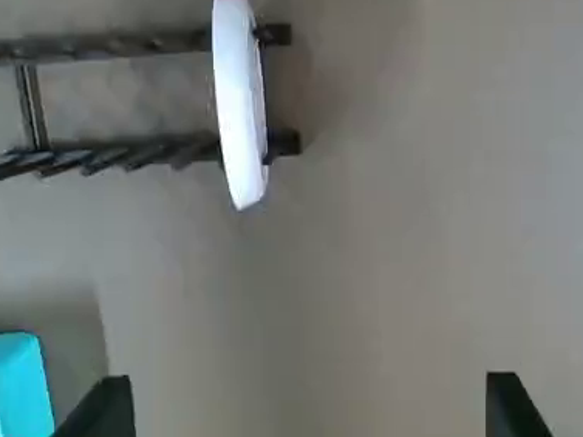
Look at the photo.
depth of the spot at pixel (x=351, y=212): 614 mm.
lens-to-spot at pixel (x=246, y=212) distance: 627 mm.
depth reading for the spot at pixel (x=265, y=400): 680 mm.
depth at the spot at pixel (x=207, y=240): 639 mm.
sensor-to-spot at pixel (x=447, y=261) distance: 616 mm.
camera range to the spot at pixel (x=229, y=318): 659 mm.
